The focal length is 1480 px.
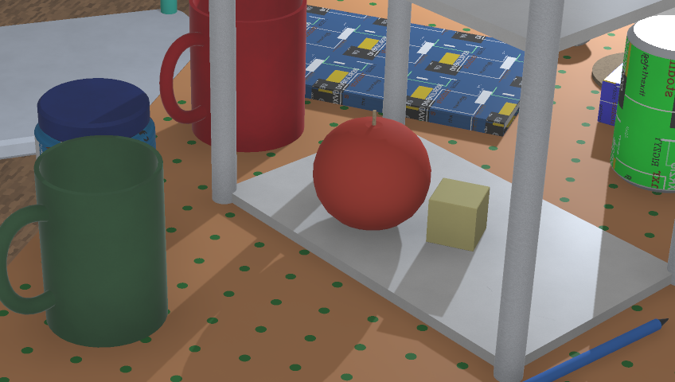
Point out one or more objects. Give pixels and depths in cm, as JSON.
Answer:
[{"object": "cube", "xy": [458, 214], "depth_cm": 95.9}]

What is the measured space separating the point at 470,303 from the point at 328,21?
1.450ft

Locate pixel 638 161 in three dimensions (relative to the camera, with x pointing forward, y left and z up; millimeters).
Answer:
(1053, -215, 21)

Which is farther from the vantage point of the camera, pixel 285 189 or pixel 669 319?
pixel 285 189

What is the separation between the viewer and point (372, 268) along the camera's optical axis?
0.95 meters

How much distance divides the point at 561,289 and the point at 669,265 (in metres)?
0.08

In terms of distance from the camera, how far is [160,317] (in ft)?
2.93

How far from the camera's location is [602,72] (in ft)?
4.04

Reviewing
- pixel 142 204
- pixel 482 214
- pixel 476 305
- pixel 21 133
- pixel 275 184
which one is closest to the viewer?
pixel 142 204

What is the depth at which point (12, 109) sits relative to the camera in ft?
7.14

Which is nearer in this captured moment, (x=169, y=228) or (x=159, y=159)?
(x=159, y=159)

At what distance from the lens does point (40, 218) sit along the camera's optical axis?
84.1 cm

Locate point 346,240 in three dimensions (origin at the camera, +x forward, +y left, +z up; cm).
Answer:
(97.6, -0.6, -3.3)

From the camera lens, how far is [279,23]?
3.463 ft

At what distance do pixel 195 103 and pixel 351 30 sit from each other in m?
0.22

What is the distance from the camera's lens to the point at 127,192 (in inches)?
32.76

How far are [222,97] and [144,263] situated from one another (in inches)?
6.63

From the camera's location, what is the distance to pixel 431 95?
116.5cm
